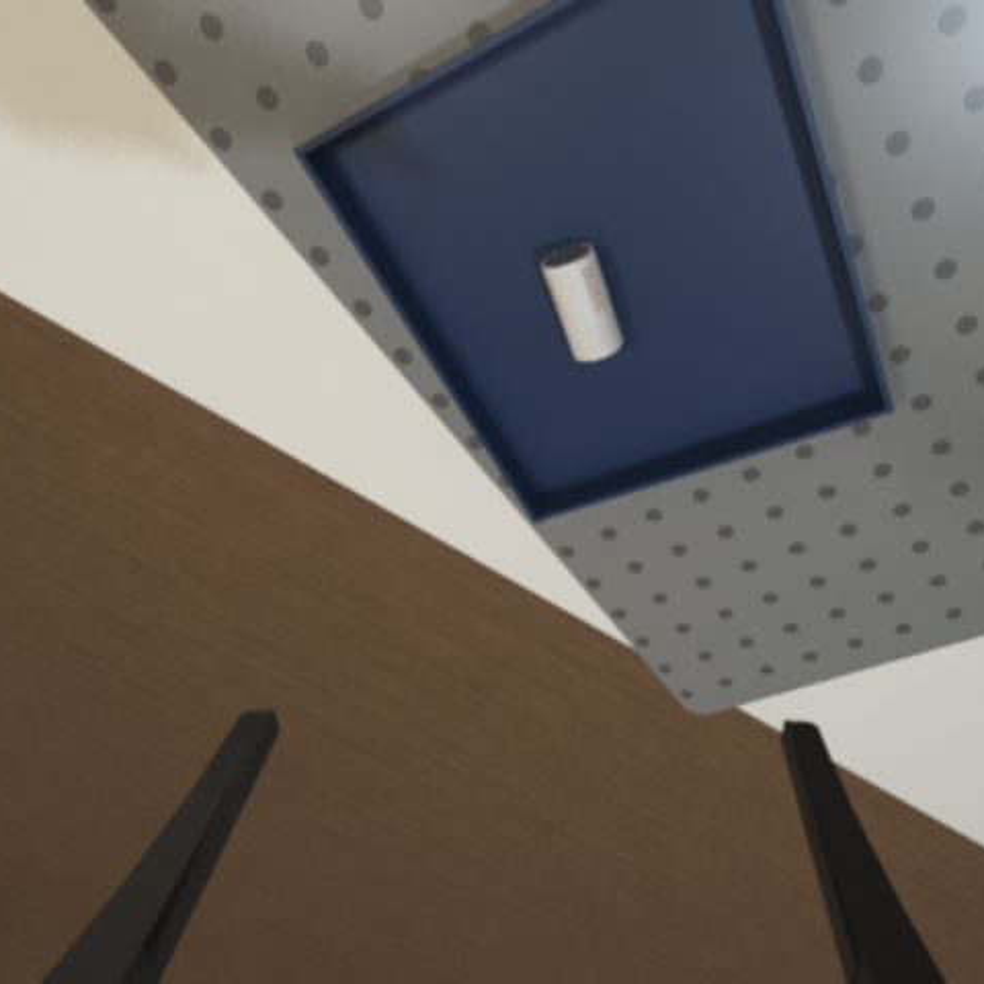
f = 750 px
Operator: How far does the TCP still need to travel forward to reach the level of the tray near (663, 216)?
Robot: 276 millimeters.
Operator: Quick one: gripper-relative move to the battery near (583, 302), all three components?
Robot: Right: 5 millimeters, up: 4 millimeters, forward: 259 millimeters.
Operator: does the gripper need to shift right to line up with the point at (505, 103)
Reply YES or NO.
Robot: NO.
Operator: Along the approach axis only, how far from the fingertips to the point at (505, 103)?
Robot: 276 millimeters.
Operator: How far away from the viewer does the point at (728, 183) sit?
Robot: 340 millimeters.
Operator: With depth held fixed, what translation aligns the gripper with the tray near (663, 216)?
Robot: Right: 42 millimeters, up: 40 millimeters.
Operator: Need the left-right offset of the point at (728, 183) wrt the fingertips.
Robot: Right: 71 millimeters.
